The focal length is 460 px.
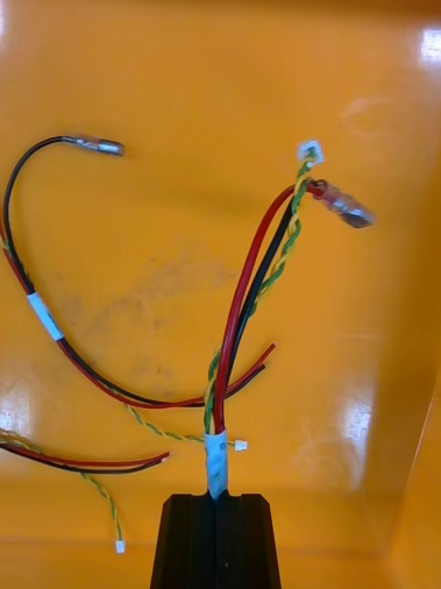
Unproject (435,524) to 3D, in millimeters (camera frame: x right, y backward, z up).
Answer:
(101, -215, -107)

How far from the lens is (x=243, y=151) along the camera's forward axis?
0.174m

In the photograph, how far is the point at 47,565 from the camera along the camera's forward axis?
238 mm

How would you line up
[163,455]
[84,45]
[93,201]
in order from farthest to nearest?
[163,455], [93,201], [84,45]

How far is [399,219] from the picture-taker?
0.610 ft

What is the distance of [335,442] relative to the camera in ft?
0.745

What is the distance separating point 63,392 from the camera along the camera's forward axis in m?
0.210

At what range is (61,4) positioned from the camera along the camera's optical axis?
0.503 feet

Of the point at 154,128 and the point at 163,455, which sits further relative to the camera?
the point at 163,455

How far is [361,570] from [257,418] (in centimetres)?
11.4

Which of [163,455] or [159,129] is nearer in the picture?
[159,129]

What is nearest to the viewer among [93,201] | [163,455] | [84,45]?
[84,45]

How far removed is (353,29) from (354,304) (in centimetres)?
10.6

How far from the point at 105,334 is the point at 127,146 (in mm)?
80

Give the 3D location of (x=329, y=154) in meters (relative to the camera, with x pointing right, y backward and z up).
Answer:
(0.042, -0.175, 0.054)

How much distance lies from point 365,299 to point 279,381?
0.053 meters

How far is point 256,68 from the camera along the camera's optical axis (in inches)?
6.43

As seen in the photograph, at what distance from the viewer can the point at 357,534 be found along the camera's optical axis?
252 millimetres

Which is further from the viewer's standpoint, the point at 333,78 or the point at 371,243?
the point at 371,243

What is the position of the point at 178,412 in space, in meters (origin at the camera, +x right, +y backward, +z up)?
(-0.020, -0.216, -0.055)

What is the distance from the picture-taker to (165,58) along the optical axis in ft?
0.528

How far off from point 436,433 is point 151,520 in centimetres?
15.0
